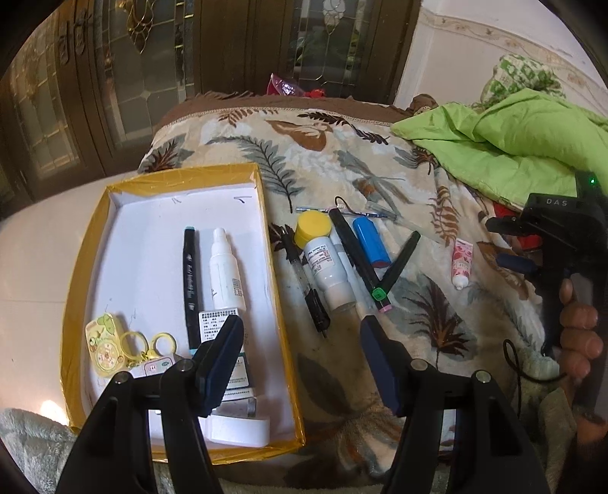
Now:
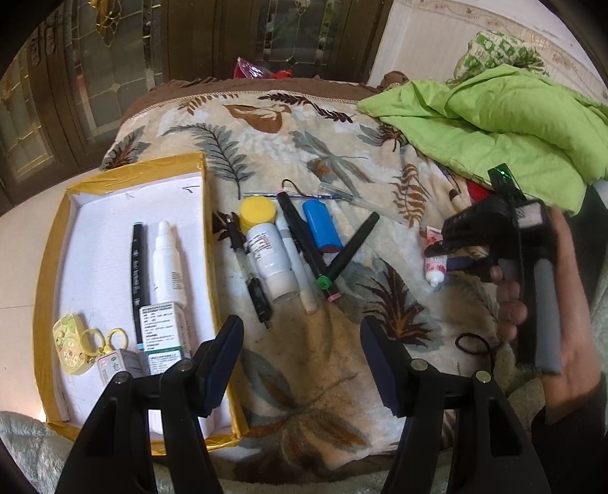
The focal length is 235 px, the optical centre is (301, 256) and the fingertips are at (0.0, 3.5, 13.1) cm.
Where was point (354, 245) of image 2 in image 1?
[402, 261]
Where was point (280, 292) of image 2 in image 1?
[339, 303]
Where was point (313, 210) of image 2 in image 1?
[363, 227]
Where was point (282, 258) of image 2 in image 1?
[339, 270]
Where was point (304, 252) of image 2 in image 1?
[357, 266]
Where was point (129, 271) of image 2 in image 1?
[180, 275]
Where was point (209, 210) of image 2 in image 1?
[266, 221]
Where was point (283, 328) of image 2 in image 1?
[339, 337]
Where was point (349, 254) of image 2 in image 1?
[398, 269]
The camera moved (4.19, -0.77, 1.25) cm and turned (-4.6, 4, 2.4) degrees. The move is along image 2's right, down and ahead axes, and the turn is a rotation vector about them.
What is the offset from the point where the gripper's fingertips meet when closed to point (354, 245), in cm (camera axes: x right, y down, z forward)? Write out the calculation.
Match in image 1: (402, 261)
Lens distortion: too large to triangulate
Depth by eye: about 25.7 cm
Right of the camera = (x - centre x) * depth / focal length = (354 - 301) * 25.7 / 235 = 5.8 cm
Down from the camera = (y - centre y) * depth / focal length = (245 - 256) * 25.7 / 235 = -1.2 cm
Offset = (right, down, depth) - fingertips = (5.8, -1.2, 25.7) - (0.0, 3.5, 13.1) = (5.8, -4.7, 12.6) cm
Would closing now pinch that exact spot? no
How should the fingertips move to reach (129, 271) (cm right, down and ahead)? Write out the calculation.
Match in image 1: (180, 275)
Lens distortion: too large to triangulate
Depth by eye: about 20.6 cm
Right of the camera: about -19.0 cm
Down from the camera: about 1.6 cm
Offset = (right, down, depth) - fingertips = (-19.0, 1.6, 20.6) - (0.0, 3.5, 13.1) = (-19.0, -1.9, 7.5) cm
Would closing now pinch that exact spot? no
